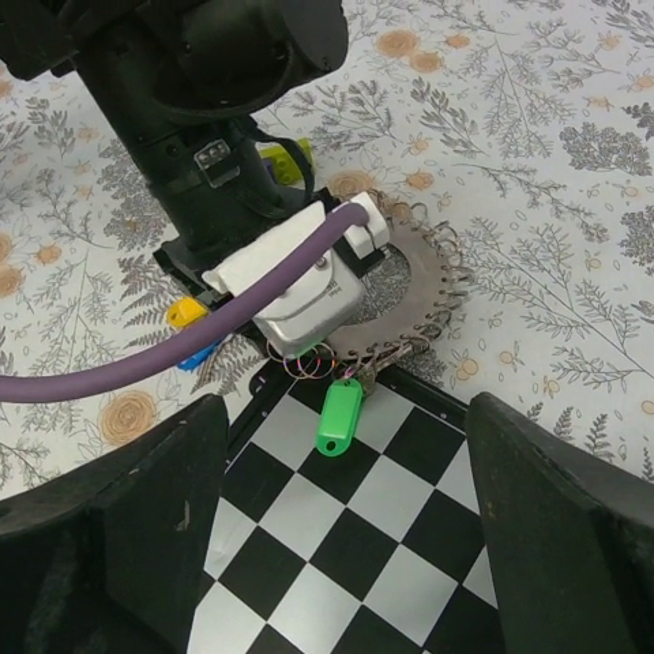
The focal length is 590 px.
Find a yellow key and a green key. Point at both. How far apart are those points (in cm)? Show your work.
Yellow key: pixel (176, 314), depth: about 42.9 cm
Green key: pixel (345, 394), depth: about 35.2 cm
Difference in the image plane: about 13.3 cm
Depth difference = 42.9 - 35.2 = 7.7 cm
Distance = sqrt(difference in the image plane^2 + depth difference^2) = sqrt(13.3^2 + 7.7^2) = 15.4 cm
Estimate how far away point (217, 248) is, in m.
0.293
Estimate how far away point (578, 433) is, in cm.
35.0
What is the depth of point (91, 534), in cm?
7.3
